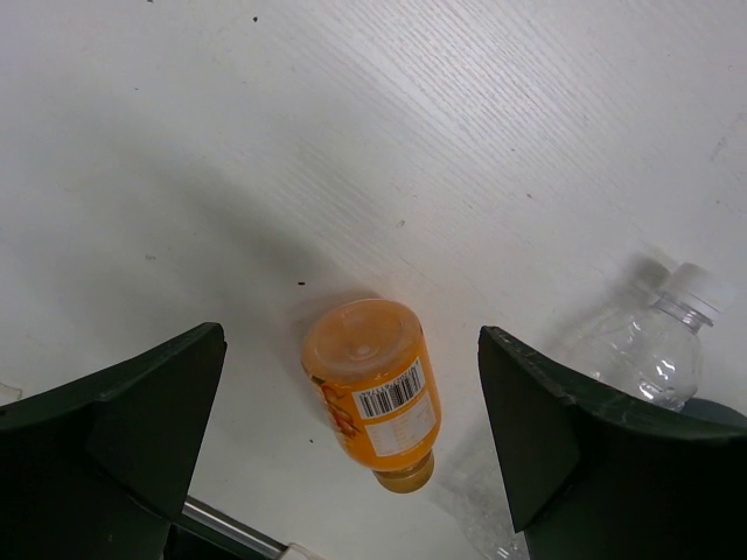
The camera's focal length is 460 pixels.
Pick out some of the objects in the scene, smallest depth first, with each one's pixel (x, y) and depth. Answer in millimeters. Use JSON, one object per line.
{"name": "orange juice bottle", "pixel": [368, 362], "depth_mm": 214}
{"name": "clear plastic bottle", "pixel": [653, 355], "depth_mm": 240}

